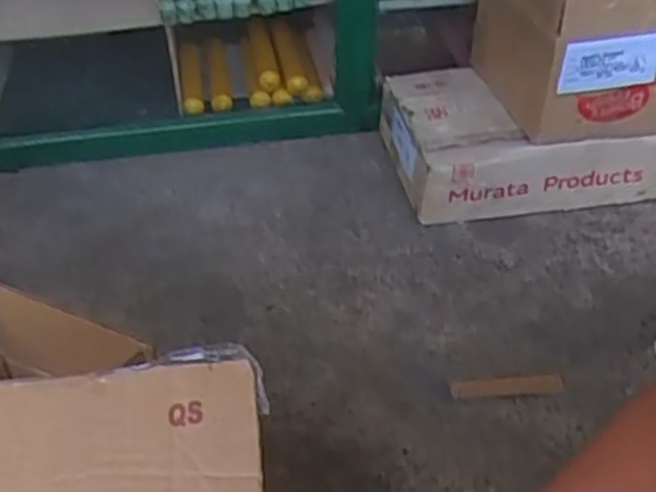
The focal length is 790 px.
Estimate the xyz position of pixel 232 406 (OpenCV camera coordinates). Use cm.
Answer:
(-5.4, 9.1, 44.7)

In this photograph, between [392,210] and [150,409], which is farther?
[392,210]

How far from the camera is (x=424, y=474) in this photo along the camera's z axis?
1118mm

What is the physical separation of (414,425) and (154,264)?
0.53m

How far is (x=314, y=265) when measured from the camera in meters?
1.43

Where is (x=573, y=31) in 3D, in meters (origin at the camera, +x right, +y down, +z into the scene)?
(0.428, -0.376, 1.413)

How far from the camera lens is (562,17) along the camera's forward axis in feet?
4.62

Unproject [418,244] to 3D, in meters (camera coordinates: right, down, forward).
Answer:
(0.168, -0.002, 1.500)

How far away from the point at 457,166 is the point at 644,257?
404 millimetres

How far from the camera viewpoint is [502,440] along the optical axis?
1165 millimetres

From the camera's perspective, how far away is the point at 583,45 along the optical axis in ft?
4.75

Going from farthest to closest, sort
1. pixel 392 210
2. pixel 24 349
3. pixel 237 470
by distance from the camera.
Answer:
pixel 392 210
pixel 24 349
pixel 237 470

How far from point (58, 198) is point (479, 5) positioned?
0.98 metres

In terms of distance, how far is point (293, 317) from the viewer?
1329mm

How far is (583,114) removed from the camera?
59.16 inches

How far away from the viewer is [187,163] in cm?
160.2

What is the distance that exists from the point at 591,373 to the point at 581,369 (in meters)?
0.02

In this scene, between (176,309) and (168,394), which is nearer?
(168,394)

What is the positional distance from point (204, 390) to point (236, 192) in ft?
3.45

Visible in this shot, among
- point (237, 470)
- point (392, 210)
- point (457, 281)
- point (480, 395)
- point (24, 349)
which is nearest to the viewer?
point (237, 470)

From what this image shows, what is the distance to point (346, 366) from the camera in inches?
49.86

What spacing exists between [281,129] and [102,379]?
4.207 feet
